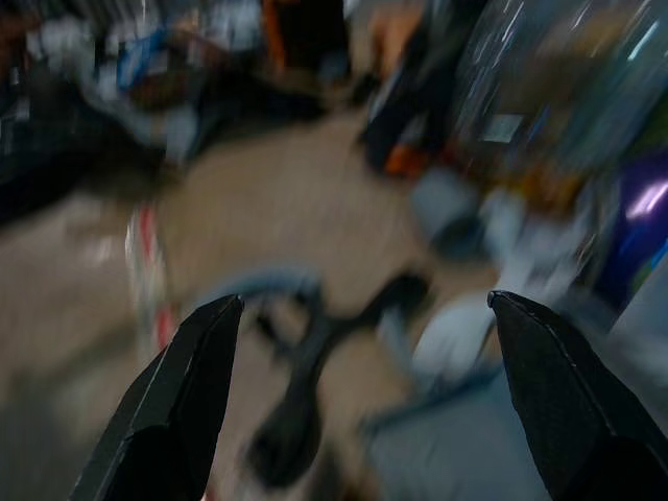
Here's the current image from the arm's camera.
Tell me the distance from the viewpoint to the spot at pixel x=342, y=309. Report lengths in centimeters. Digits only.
19
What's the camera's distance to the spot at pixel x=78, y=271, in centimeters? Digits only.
25
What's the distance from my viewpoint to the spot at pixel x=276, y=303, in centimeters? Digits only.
20
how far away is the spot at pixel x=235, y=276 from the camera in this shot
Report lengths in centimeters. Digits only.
22
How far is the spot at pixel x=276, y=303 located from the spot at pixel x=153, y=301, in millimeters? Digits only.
69
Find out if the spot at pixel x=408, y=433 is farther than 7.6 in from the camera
No.
